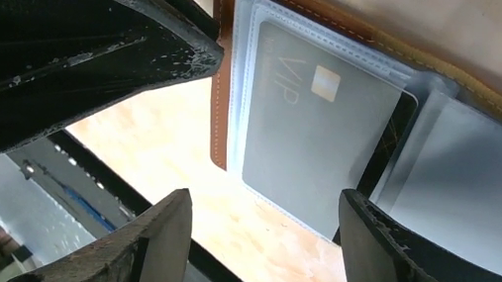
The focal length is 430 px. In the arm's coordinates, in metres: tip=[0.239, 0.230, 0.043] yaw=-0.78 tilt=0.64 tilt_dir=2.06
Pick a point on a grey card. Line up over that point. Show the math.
Grey card: at (323, 135)
Spot straight below the gripper: (298, 162)
Offset right in the picture ≈ 0.009 m
Offset up in the picture ≈ 0.018 m
Picture right, in the arm's axes = (cos(yaw), sin(yaw)) = (cos(-0.78), sin(-0.78)) = (0.711, -0.703)
Picture up, in the arm's axes = (-sin(yaw), cos(yaw)) = (0.703, 0.711)
Move = offset right × picture right + offset up × picture up = 0.009 × (0.711, -0.703) + 0.018 × (0.703, 0.711) = (0.019, 0.006) m
Target = tip + move = (0.239, 0.230) + (0.019, 0.006) = (0.258, 0.236) m
Distance to move = √(0.019² + 0.006²) = 0.01992 m
Already lined up (within 0.02 m)? 0.01992 < 0.02, so yes
